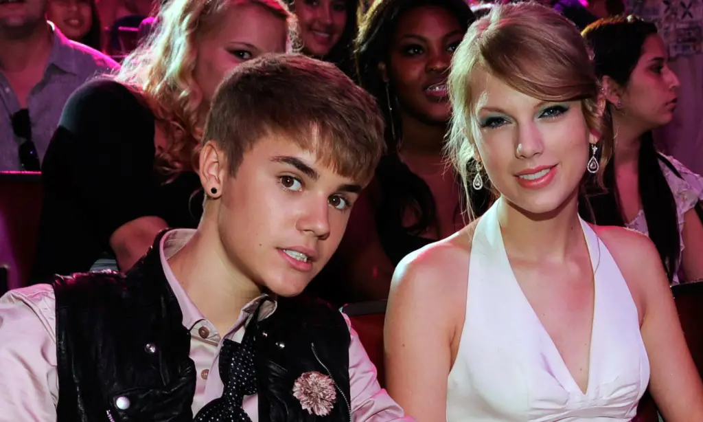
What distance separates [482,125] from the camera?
1925 millimetres

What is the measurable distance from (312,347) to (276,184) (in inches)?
13.8

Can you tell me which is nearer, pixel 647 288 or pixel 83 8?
pixel 647 288

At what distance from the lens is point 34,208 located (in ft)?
7.96

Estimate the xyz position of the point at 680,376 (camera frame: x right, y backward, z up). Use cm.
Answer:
(77, -204, -38)

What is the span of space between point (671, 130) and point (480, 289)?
2.78 metres

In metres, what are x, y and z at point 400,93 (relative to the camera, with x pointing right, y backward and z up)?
(0.17, -2.99, 0.40)

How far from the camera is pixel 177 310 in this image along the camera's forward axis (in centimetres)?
154

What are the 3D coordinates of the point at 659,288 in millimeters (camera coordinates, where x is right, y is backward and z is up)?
(739, -2107, -185)

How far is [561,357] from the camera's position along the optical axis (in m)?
1.93

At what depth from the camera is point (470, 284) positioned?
1979 mm

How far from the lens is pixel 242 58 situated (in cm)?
239

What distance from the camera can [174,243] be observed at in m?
1.70

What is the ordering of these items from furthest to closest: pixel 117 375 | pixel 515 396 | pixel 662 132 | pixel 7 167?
1. pixel 662 132
2. pixel 7 167
3. pixel 515 396
4. pixel 117 375

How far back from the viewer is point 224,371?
1536 millimetres

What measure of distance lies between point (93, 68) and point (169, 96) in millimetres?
944

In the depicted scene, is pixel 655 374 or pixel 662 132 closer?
pixel 655 374

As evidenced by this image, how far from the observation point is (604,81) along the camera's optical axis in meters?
3.33

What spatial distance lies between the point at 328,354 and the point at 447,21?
5.38 ft

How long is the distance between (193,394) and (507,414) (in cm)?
73

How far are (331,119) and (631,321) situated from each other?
0.93 metres

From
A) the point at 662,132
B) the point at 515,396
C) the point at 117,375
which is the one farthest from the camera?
the point at 662,132

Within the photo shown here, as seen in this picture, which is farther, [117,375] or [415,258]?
[415,258]
